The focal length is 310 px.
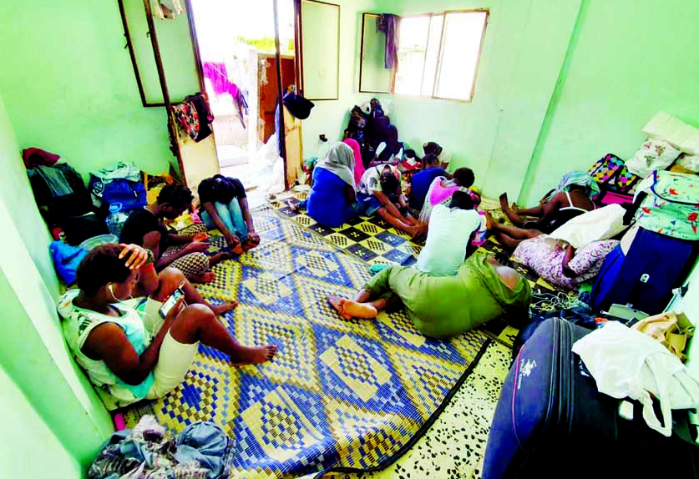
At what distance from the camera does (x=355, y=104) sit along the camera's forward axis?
480 centimetres

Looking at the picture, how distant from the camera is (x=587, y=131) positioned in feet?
10.2

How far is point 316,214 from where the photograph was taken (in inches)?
121

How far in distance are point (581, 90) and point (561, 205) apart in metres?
1.23

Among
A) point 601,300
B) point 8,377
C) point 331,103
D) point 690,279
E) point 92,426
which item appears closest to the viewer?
point 8,377

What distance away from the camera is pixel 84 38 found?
250 centimetres

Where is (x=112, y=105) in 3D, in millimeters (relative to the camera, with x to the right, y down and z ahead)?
(-2092, -1184, 2751)

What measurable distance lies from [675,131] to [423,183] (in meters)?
2.14

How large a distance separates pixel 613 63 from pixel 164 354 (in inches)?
165

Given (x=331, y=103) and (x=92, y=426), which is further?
(x=331, y=103)

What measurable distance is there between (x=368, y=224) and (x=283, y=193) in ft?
4.14

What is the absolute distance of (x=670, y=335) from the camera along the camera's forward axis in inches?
48.0

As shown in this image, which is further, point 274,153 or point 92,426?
point 274,153

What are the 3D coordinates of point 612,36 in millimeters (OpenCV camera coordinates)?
(2432, -1876, 2784)

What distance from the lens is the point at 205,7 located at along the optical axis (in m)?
4.17

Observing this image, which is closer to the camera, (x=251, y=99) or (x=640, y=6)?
(x=640, y=6)

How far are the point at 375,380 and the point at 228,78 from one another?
5.42 meters

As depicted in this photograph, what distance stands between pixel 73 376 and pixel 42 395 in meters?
0.13

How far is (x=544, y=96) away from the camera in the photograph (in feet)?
10.6

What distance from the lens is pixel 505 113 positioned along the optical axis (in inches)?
140

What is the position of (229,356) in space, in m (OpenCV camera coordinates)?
(-0.65, 0.64, 1.66)

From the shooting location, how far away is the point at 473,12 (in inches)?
144

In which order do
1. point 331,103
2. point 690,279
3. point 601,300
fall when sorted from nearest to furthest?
point 690,279
point 601,300
point 331,103
